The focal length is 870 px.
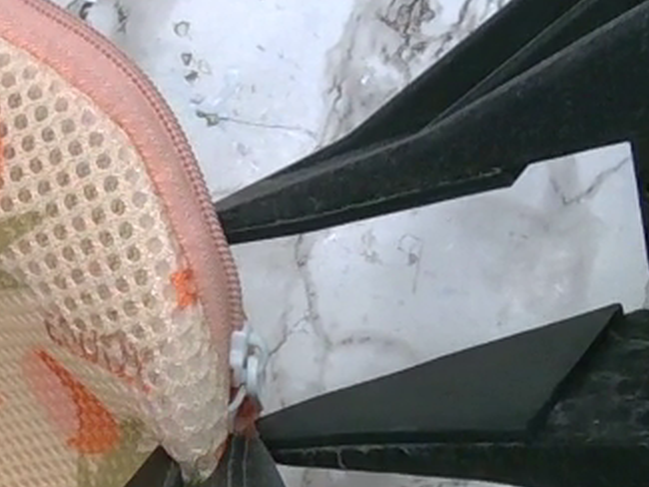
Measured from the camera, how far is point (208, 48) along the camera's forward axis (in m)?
0.321

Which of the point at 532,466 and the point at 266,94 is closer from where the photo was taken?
the point at 532,466

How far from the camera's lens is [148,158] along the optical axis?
0.410 feet

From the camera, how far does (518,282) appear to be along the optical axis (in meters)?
0.311

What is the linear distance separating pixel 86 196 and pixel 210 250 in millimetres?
19

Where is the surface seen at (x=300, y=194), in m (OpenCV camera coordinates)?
(-0.004, -0.007, 0.126)

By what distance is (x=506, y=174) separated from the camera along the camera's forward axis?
116 millimetres

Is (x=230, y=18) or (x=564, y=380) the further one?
(x=230, y=18)

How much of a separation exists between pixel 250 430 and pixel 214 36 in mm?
216

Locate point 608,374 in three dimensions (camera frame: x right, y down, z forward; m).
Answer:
(0.042, 0.020, 0.133)

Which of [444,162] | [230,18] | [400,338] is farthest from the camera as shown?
[230,18]

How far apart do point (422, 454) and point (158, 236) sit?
5.0 centimetres

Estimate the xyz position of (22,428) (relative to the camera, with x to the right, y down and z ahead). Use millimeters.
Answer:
(-56, 34, 153)

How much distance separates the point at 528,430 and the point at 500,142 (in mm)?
39

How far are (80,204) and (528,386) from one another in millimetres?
72

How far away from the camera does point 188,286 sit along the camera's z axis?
4.84 inches

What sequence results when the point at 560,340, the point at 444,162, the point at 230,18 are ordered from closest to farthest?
the point at 444,162, the point at 560,340, the point at 230,18

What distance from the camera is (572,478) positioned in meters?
0.119

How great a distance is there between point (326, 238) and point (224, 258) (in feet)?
0.580

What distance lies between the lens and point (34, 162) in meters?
0.125

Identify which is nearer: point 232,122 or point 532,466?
point 532,466

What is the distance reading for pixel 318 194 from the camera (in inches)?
4.91

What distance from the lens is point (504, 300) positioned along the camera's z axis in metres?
0.309
